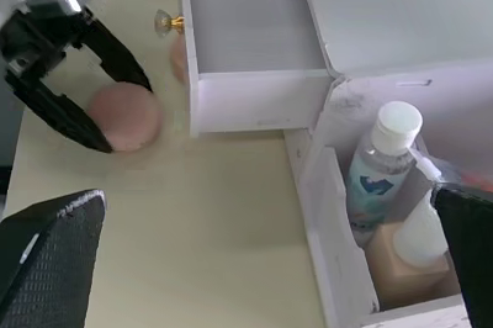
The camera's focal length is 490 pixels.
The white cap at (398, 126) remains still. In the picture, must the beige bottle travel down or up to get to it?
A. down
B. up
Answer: B
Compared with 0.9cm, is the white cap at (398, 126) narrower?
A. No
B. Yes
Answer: A
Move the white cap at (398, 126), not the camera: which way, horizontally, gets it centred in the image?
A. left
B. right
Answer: A
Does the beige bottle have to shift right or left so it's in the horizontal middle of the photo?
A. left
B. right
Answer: A
